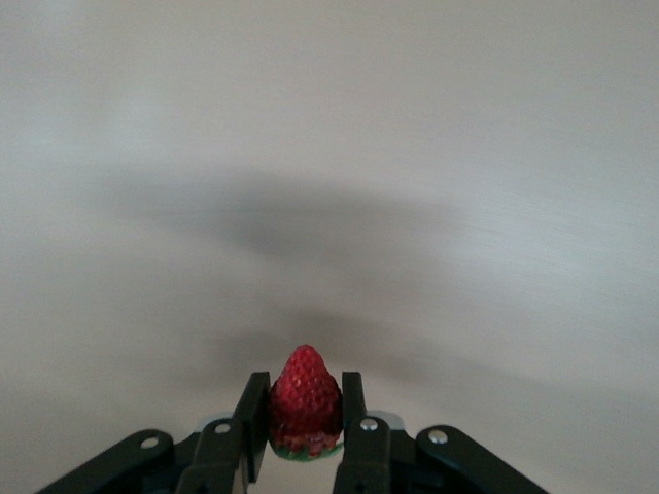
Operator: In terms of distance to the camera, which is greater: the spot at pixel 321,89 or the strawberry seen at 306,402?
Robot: the spot at pixel 321,89
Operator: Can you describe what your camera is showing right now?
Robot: A red strawberry is held tip-up between two black gripper fingers, in front of a plain, pale grey surface with a soft shadow on it.
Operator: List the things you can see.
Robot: A strawberry, two black gripper fingers with screws, and a plain greyish surface.
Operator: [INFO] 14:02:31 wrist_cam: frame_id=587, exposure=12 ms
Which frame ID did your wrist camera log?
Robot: Frame 587.
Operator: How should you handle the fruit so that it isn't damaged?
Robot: Gently, with a light grip.
